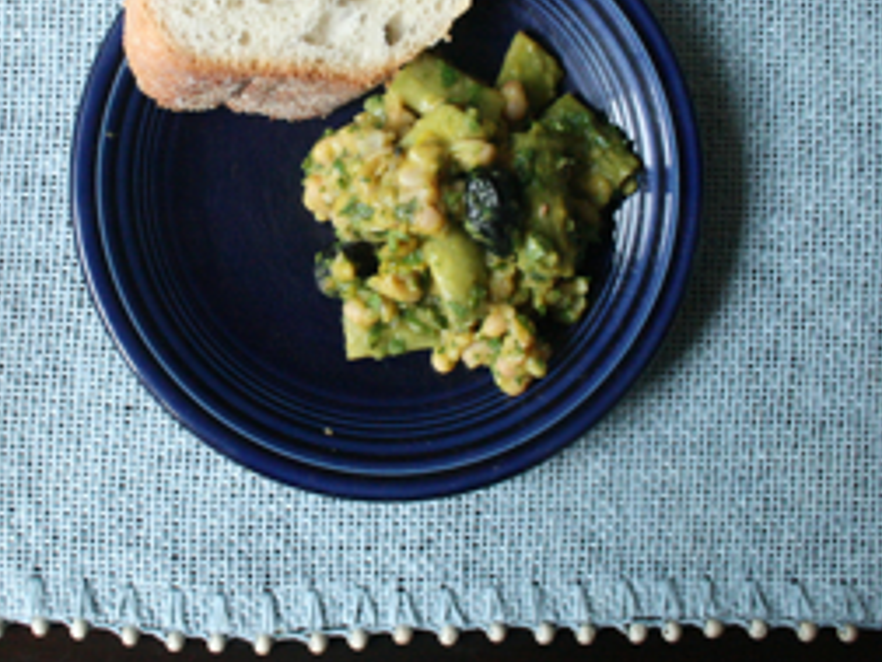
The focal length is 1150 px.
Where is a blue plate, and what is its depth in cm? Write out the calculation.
Location: (253, 243)
Endpoints: (127, 355), (687, 103)
Size in pixels = sqrt((687 - 127)^2 + (355 - 103)^2) = 614 px
Real size ≈ 21.2 cm
Distance from the camera = focal length * real size / size in pixels = 1150 * 21.2 / 614 = 39.7 cm
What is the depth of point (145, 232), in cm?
39.9
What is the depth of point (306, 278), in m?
0.408
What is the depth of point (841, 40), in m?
0.430
